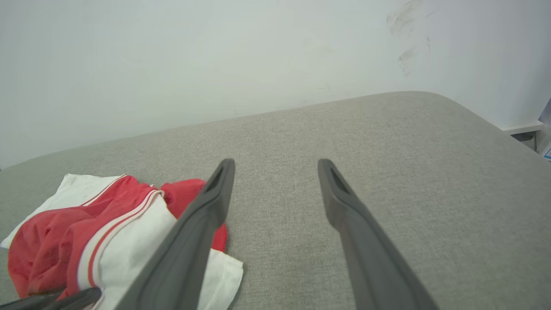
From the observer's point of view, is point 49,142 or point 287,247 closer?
point 287,247

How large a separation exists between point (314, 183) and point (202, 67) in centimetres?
45.4

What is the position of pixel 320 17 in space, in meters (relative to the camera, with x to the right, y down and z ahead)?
(0.109, -0.318, 0.485)

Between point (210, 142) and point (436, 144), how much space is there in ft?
1.13

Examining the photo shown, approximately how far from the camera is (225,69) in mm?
547

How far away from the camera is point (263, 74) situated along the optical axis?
0.56 m

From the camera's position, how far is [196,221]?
7.2cm

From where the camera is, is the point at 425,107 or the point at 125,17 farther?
the point at 125,17

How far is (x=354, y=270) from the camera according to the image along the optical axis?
6.7 centimetres

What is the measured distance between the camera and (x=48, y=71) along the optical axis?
21.05 inches

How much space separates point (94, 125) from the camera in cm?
63.0

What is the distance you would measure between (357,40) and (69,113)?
0.85m

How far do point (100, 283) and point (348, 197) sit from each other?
0.18 m

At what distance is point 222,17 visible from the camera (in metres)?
0.48

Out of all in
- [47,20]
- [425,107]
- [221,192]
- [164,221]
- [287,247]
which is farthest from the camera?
[47,20]

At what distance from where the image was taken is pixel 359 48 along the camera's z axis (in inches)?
20.60

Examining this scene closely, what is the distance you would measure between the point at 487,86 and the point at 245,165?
751 millimetres

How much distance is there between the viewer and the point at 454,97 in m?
0.60

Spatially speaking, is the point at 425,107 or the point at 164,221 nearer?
the point at 164,221

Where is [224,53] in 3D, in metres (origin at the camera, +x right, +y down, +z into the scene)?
(-0.126, -0.252, 0.525)

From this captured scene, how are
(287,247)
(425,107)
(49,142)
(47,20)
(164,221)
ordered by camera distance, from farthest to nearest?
(49,142) > (47,20) > (425,107) > (287,247) > (164,221)

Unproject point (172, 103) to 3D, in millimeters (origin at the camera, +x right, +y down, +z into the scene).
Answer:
(-290, -141, 597)

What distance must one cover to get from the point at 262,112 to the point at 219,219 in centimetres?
55.6
